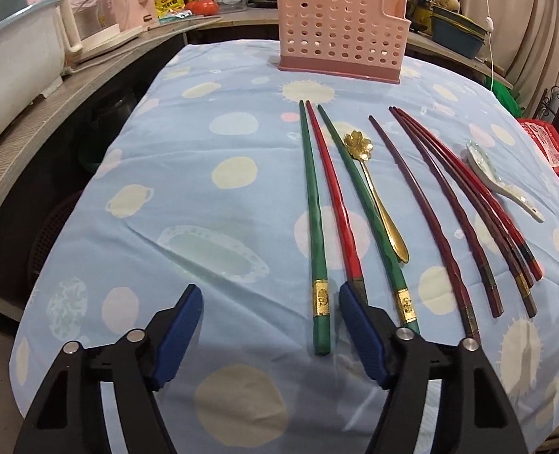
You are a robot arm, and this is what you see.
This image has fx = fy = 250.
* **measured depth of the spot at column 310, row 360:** 0.109 metres.
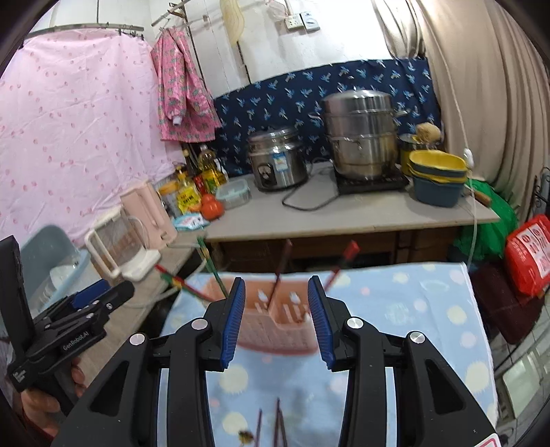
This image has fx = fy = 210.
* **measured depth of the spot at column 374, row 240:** 0.718 metres.
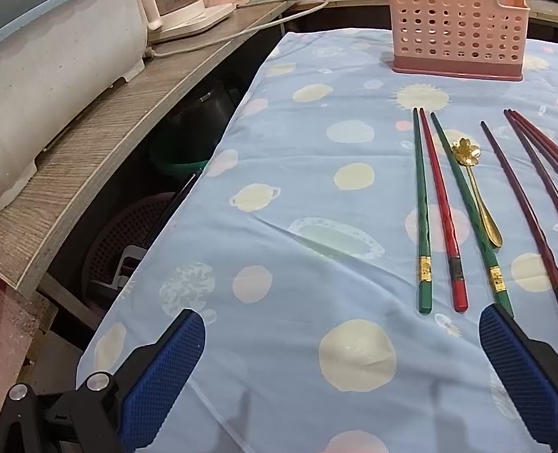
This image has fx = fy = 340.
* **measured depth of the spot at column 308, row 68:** 0.466 metres.
